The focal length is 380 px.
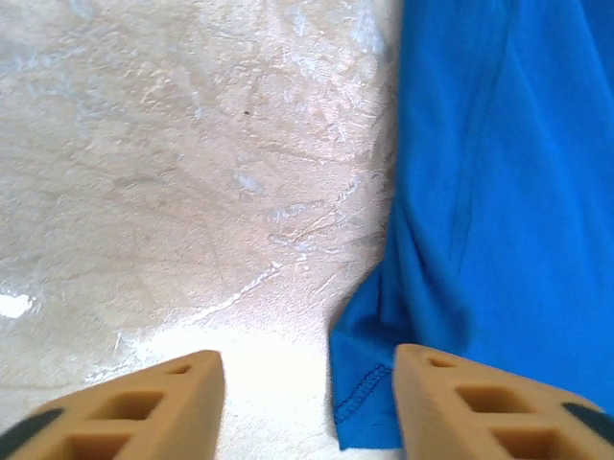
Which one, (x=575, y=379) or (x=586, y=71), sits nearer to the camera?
(x=586, y=71)

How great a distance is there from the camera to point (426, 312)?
14.8 cm

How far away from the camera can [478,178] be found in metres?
0.159

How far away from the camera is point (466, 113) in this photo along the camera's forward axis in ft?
0.497

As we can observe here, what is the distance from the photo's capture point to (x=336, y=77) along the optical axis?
14.2 centimetres

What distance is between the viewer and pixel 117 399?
7.1cm

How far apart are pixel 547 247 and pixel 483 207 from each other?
4.4cm

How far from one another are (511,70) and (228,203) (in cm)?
12.7

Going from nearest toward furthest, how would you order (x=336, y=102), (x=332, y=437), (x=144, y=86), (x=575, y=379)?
(x=144, y=86) → (x=336, y=102) → (x=332, y=437) → (x=575, y=379)

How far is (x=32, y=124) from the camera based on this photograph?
0.362 ft

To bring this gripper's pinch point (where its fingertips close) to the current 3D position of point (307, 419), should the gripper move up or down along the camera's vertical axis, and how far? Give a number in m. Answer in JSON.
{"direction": "down", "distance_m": 0.047}

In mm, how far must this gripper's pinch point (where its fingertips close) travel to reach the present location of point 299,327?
58

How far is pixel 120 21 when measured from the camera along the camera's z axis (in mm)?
115

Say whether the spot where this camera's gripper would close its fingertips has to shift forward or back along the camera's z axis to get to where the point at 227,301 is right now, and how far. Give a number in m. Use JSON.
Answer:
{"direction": "forward", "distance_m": 0.045}

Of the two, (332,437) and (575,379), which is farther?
(575,379)

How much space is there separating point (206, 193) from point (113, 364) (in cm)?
6.7

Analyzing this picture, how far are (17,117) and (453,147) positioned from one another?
0.494ft

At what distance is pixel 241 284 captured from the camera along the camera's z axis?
14.0 cm

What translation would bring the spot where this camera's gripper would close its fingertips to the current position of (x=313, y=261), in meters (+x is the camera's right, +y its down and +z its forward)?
(0.003, -0.021, 0.055)

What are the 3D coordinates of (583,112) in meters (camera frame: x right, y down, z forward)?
(0.128, -0.052, 0.168)

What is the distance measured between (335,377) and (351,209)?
72mm

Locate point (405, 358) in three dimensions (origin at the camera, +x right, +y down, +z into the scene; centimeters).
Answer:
(2.3, 3.0, 8.4)

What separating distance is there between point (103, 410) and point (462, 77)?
0.523ft

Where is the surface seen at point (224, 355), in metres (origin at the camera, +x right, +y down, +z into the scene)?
(-0.030, 0.048, 0.141)

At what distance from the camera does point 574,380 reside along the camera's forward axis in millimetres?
192

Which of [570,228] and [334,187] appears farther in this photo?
[570,228]

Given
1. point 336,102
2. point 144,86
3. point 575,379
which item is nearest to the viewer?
point 144,86
